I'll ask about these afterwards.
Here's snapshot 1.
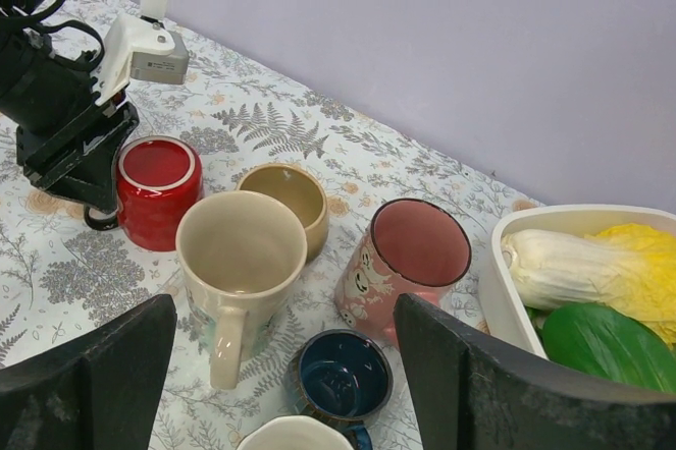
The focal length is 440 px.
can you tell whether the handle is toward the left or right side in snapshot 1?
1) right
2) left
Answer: 2) left
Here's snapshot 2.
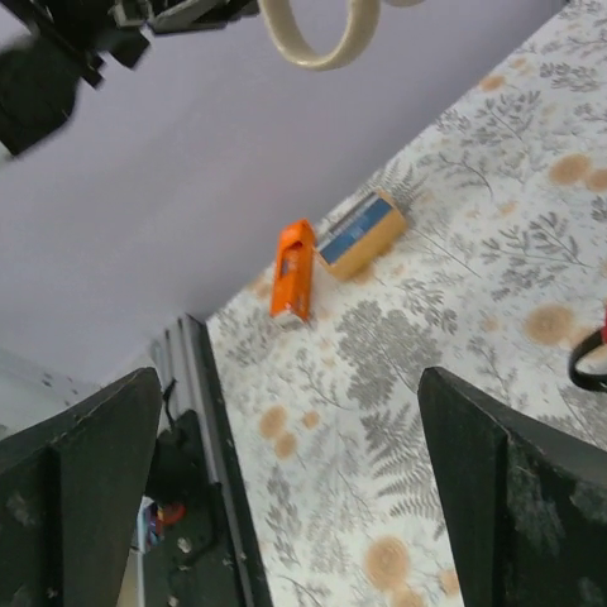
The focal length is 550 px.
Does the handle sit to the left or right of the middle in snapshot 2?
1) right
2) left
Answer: 1) right
